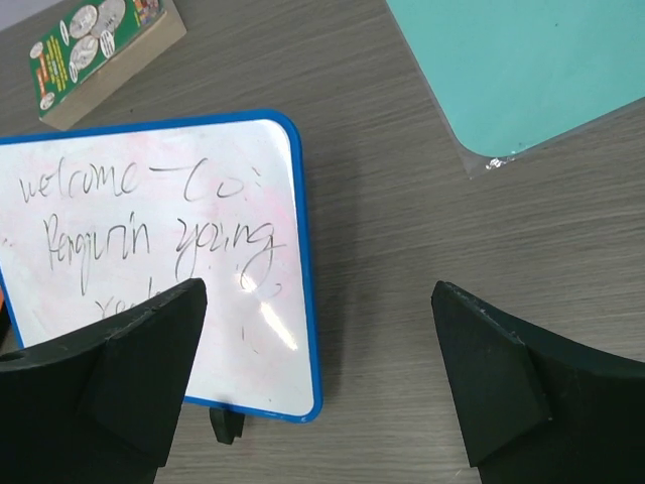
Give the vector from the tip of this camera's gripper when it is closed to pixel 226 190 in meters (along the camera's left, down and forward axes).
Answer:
(0.058, -0.050, 0.096)

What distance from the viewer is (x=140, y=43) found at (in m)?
0.425

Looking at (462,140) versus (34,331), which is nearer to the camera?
(462,140)

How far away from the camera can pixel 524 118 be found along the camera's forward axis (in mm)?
291

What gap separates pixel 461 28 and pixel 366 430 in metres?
0.326

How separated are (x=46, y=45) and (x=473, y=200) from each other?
20.94 inches

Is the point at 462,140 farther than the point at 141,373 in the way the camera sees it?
Yes

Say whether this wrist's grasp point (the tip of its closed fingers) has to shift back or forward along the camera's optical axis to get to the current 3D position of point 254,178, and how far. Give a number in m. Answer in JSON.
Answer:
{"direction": "forward", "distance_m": 0.088}

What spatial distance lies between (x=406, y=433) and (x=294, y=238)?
0.530 feet

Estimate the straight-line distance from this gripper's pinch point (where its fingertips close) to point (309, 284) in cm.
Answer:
9.6

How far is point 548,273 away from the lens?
26.7 cm

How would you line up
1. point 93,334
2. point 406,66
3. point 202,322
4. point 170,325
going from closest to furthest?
point 93,334
point 170,325
point 202,322
point 406,66

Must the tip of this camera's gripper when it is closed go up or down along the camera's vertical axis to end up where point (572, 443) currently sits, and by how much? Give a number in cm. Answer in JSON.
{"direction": "down", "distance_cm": 1.6}

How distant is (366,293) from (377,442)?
4.21 inches

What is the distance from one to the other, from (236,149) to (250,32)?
0.761 ft

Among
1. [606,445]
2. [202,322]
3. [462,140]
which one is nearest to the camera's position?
[606,445]

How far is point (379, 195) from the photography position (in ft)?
1.049

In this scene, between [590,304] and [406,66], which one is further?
[406,66]

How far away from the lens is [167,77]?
1.414ft

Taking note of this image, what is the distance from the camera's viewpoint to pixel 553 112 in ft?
0.934

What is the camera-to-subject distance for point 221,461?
321 mm

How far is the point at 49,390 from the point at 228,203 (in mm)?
188

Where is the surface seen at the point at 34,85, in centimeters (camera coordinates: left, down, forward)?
(34.9, -18.8, 47.1)

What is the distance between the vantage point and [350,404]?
0.295m

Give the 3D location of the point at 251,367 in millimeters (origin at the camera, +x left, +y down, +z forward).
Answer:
(51, 89, 277)

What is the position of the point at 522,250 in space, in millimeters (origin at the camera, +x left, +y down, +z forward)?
(-139, 6, 275)

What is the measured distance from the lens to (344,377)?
30.0cm
